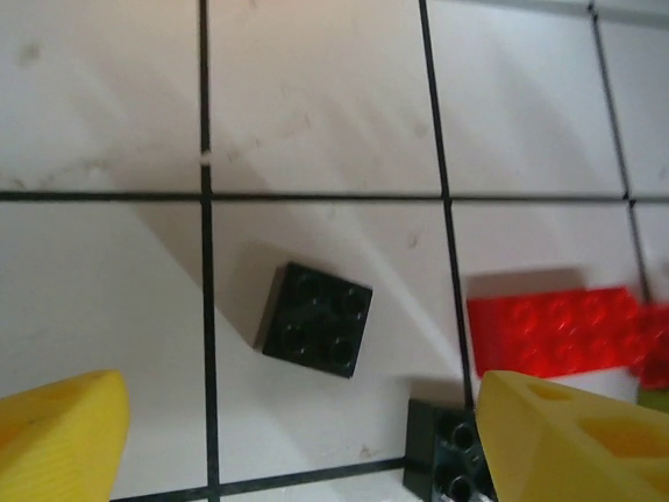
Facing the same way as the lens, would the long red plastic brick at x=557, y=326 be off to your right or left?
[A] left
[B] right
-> B
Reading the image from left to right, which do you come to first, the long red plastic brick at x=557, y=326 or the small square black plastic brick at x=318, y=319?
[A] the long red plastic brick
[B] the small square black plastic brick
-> B
